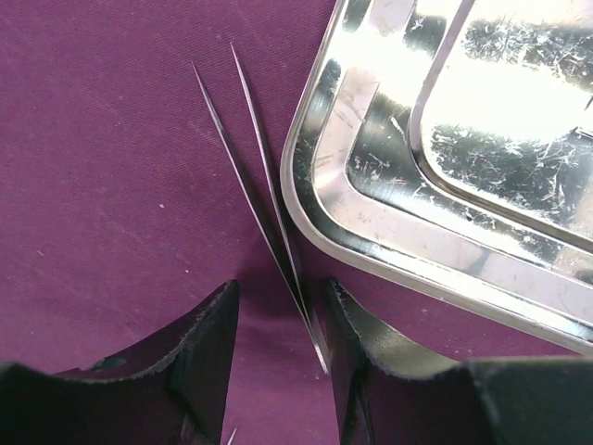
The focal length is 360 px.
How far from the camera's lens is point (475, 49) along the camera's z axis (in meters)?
0.113

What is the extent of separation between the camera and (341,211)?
133 mm

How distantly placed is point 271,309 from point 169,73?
0.099 metres

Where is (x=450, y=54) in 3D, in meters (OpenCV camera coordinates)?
(0.047, -0.055, 0.114)

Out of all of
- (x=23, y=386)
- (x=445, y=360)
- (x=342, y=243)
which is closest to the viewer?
(x=23, y=386)

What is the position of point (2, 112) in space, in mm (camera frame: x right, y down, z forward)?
(-114, -43, 136)

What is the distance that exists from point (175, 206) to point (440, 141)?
102 mm

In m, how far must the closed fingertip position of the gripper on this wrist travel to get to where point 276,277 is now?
0.004

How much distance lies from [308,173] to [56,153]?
0.326 ft

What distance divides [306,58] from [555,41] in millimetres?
78

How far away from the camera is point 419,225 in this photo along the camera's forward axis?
13.4 cm

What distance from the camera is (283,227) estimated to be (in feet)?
0.463

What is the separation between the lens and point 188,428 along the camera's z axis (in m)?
0.075

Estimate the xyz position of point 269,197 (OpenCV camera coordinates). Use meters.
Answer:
(-0.013, -0.011, 0.138)

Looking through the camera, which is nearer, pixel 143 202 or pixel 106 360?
pixel 106 360

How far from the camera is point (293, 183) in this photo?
131 mm

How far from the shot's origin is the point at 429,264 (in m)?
0.137

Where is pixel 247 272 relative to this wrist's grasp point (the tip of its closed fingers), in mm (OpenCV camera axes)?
(-14, -5, 1)

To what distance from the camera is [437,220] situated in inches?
5.22

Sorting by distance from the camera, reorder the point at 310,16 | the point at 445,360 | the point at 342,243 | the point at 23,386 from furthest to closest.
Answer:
1. the point at 342,243
2. the point at 310,16
3. the point at 445,360
4. the point at 23,386

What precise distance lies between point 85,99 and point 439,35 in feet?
0.411

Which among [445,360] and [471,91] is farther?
[471,91]

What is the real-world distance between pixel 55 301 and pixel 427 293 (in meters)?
0.164

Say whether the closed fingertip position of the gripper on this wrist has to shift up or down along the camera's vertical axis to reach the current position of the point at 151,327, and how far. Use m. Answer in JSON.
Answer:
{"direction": "down", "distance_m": 0.022}

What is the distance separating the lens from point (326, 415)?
172 mm

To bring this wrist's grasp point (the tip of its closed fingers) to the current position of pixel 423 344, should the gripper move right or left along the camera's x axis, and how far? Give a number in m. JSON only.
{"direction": "right", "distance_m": 0.060}

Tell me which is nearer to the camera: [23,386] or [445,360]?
[23,386]
